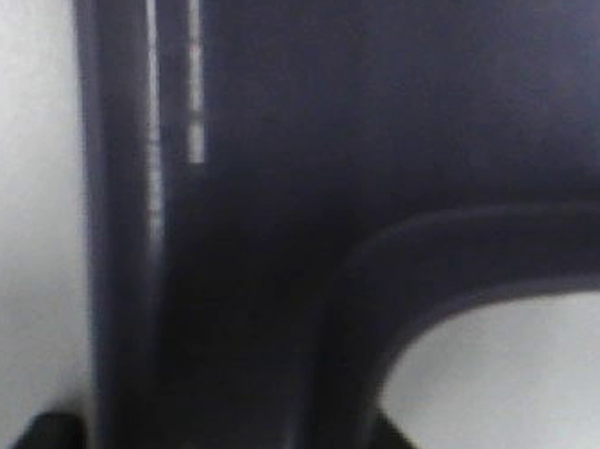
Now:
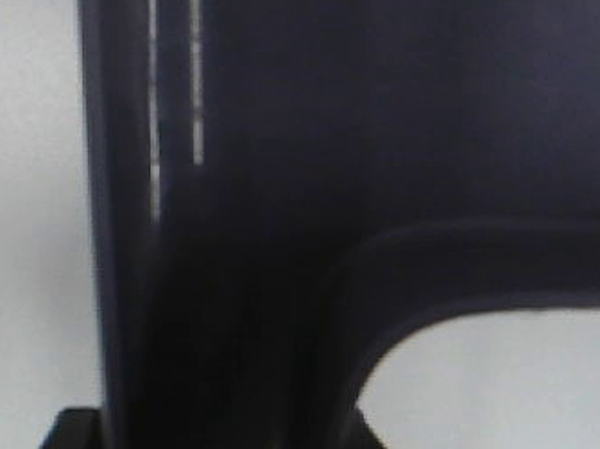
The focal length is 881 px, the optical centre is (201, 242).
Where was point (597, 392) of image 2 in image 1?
out of view
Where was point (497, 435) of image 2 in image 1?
out of view
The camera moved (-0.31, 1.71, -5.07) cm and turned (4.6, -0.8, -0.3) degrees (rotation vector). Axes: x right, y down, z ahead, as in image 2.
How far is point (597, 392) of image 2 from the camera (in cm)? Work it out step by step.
Same point in image 1: out of view, so can't triangulate
Estimated depth ~ 18.1 cm
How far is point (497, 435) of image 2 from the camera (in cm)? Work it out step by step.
Same point in image 1: out of view, so can't triangulate
Estimated depth ~ 18.2 cm
